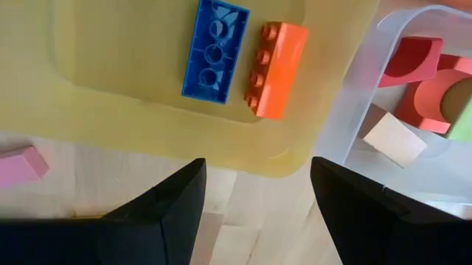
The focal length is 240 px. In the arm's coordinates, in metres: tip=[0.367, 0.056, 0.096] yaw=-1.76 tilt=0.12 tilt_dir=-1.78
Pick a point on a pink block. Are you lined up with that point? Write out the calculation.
Pink block: pixel (21, 163)
Spot straight below the gripper: (234, 113)
Error right in the picture ≈ -0.164 m
Error up in the picture ≈ -0.030 m
Picture right, in the arm's axes = (cos(yaw), sin(yaw)) = (cos(-1.76), sin(-1.76)) = (-0.188, -0.982)
Picture up, in the arm's axes = (-sin(yaw), cos(yaw)) = (0.982, -0.188)
Move = error right × picture right + error up × picture up = -0.164 × (-0.188, -0.982) + (-0.030) × (0.982, -0.188) = (0.001, 0.167) m
New position = tip + move = (0.367, 0.056) + (0.001, 0.167) = (0.368, 0.223) m
Distance to move = √(0.001² + 0.167²) = 0.167 m
Lined up (within 0.02 m)? 0.167 ≥ 0.02, so no
